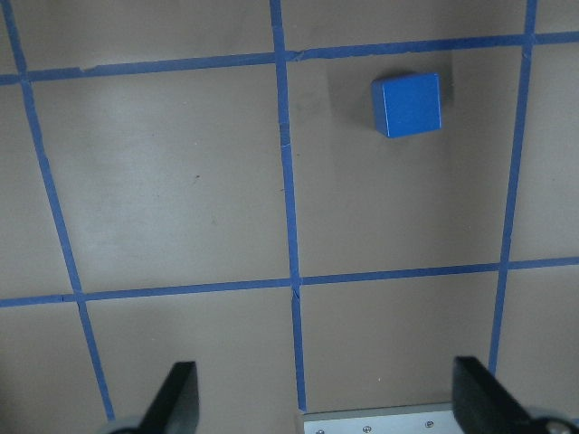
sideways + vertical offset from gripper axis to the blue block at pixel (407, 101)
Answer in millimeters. Shift 87 mm right and 137 mm up.
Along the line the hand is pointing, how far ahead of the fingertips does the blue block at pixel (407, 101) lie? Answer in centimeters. 22.0 cm from the fingertips.
